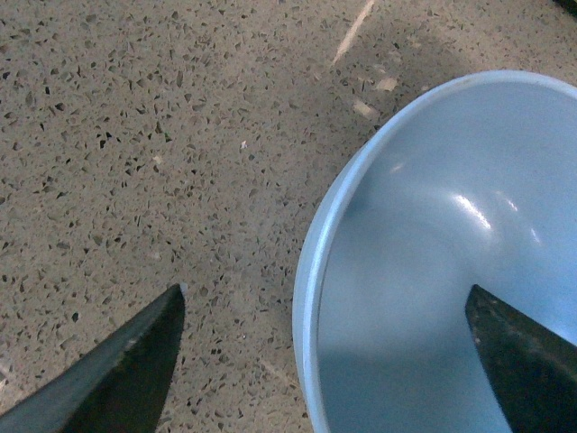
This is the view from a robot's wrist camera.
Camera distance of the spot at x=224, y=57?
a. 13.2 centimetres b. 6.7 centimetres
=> a
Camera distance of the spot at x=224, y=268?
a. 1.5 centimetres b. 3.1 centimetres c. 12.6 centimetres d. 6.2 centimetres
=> c
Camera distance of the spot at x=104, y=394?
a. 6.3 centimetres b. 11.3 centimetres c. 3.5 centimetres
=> a
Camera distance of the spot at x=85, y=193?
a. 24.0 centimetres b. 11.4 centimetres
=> b
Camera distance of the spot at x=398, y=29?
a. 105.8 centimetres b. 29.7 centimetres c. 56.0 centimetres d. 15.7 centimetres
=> d
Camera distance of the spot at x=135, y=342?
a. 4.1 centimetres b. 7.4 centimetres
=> b
